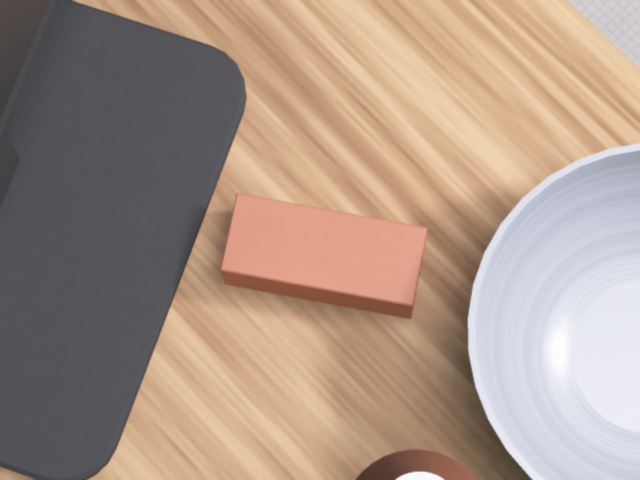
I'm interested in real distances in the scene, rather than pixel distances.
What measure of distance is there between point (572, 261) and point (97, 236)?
0.720 feet

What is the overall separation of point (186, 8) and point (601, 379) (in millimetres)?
267

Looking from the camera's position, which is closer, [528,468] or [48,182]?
[528,468]

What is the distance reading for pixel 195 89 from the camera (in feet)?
2.657

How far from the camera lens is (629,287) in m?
0.787

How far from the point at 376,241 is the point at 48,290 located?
15.3cm

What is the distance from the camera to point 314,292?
0.774m

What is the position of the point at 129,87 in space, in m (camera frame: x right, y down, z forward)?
(-0.090, -0.072, 0.811)

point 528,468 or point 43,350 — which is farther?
point 43,350

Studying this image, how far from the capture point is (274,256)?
768 millimetres

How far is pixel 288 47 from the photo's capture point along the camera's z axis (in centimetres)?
82.4

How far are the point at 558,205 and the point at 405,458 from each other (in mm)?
164

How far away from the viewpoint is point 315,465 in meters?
0.774

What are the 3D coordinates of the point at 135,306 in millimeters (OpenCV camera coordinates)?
(-85, 31, 785)

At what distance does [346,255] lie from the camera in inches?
30.21

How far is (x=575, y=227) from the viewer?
77.5 centimetres

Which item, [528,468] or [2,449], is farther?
[2,449]
